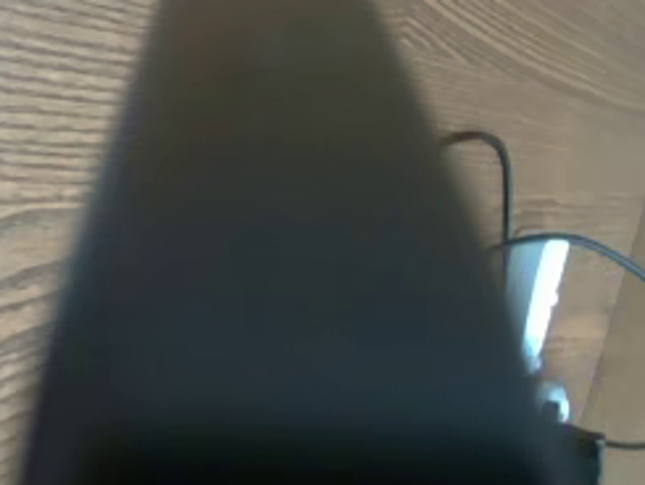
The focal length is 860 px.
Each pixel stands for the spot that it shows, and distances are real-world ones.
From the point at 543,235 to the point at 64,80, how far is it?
0.460 meters

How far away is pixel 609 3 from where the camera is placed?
2.236 feet

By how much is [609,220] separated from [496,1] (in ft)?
1.405

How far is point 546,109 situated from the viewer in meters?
0.629

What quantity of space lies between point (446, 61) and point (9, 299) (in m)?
0.295

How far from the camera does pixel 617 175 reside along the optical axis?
0.847 meters

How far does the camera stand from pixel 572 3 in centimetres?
61.6

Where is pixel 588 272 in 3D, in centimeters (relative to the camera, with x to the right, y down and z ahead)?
(24.9, 3.0, 86.7)

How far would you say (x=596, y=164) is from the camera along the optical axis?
0.774 meters

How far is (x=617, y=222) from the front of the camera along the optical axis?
2.964ft

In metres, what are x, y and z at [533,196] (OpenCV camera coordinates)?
(0.149, -0.033, 0.656)

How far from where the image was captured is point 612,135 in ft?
2.590

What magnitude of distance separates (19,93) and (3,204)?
0.107 feet

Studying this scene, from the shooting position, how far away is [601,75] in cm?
71.5

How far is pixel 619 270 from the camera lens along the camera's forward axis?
97.7 centimetres

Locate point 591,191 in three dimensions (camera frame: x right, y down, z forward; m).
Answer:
(0.226, -0.044, 0.783)
